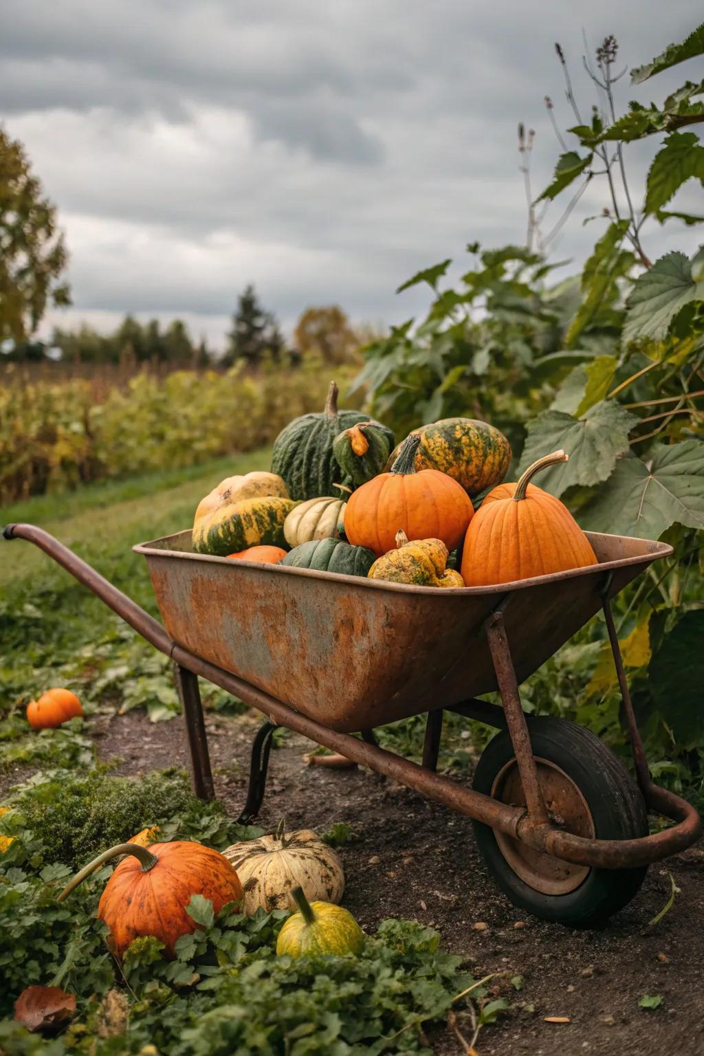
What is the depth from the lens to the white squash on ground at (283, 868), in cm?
220.1
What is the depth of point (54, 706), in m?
3.791
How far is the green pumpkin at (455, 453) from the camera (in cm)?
235.4
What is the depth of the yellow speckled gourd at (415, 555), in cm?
197.7
